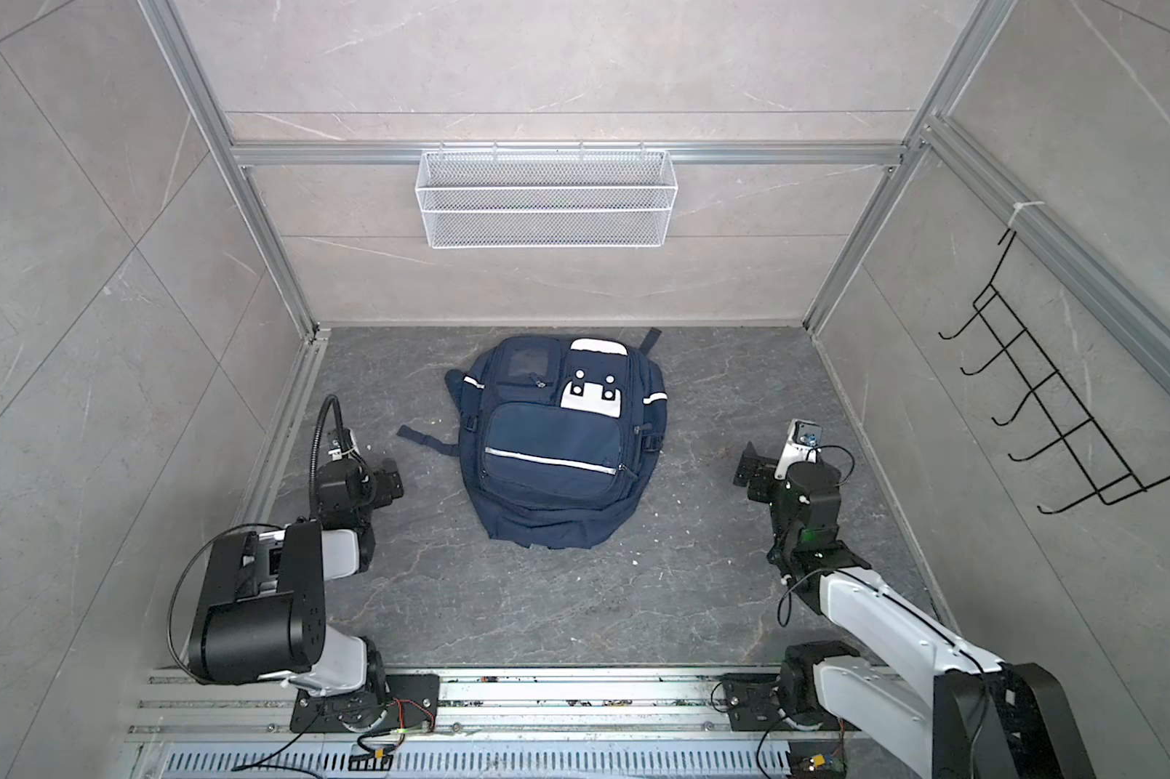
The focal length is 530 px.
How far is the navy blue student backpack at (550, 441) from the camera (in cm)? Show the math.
Real size ≈ 43.6 cm
Edge pixels: (435, 449), (665, 433)
Apparent size = √((665 - 435)² + (449 - 433)²) = 231 px
Depth = focal length × real size / apparent size = 530 × 43.6 / 231 = 100.0 cm
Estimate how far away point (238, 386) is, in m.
0.988
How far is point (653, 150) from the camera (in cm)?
91.6
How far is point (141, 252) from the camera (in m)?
0.747
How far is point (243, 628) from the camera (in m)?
0.442
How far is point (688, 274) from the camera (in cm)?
117.6
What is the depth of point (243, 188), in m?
0.964
